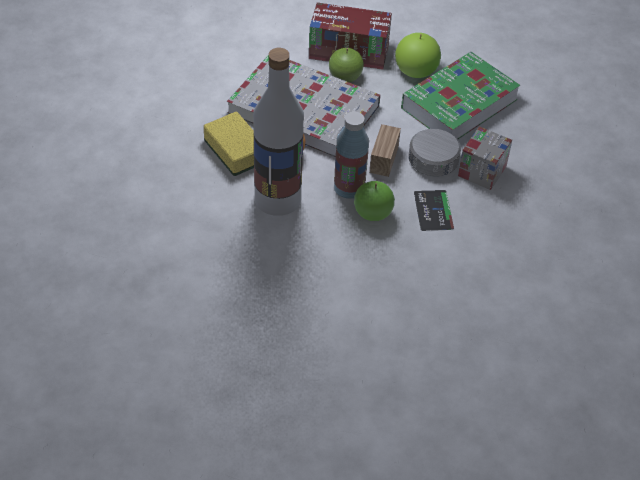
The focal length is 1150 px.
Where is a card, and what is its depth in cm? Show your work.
Pixel: (433, 210)
Edges: (418, 213), (449, 207)
Apparent size = sqrt((449 - 418)**2 + (213 - 207)**2) = 32 px
Actual size ~ 5.1 cm
Depth = focal length * actual size / apparent size = 1150 * 5.1 / 32 = 183.3 cm
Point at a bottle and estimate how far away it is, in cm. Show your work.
Pixel: (278, 141)
Edges: (253, 132), (302, 132)
Apparent size = 302 - 253 = 49 px
Actual size ~ 7.3 cm
Depth = focal length * actual size / apparent size = 1150 * 7.3 / 49 = 171.3 cm
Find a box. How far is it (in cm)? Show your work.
Pixel: (349, 33)
Edges: (309, 30), (388, 41)
Apparent size = sqrt((388 - 309)**2 + (41 - 30)**2) = 80 px
Actual size ~ 14.2 cm
Depth = focal length * actual size / apparent size = 1150 * 14.2 / 80 = 204.1 cm
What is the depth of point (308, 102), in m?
1.979
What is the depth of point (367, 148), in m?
1.805
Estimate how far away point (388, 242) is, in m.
1.814
